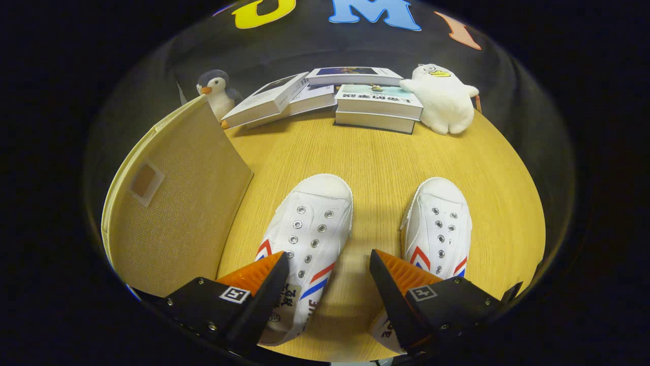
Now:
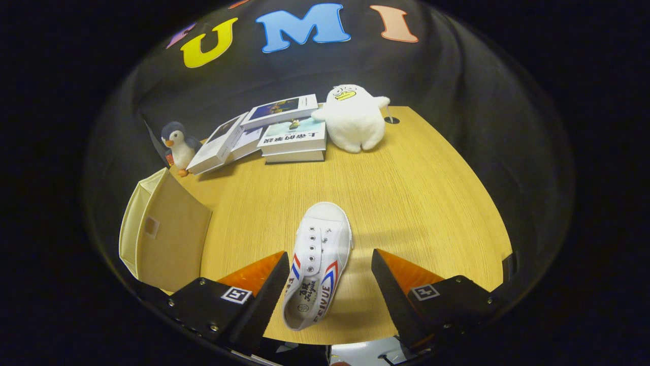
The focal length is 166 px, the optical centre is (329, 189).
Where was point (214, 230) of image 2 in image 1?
[250, 200]
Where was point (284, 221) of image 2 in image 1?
[372, 198]
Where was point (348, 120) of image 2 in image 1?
[446, 97]
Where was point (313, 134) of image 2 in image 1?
[407, 100]
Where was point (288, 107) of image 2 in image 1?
[364, 72]
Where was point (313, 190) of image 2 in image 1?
[407, 163]
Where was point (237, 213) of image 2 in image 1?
[294, 179]
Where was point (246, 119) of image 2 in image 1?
[311, 74]
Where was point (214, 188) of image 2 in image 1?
[257, 145]
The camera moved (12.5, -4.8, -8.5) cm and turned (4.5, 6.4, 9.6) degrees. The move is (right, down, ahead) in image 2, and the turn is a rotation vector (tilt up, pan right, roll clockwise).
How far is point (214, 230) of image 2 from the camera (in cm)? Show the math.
In image 1: (250, 200)
Lens distortion: too large to triangulate
Depth ~ 31.5 cm
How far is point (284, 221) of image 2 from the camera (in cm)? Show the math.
In image 1: (372, 198)
Lens distortion: too large to triangulate
Depth ~ 31.2 cm
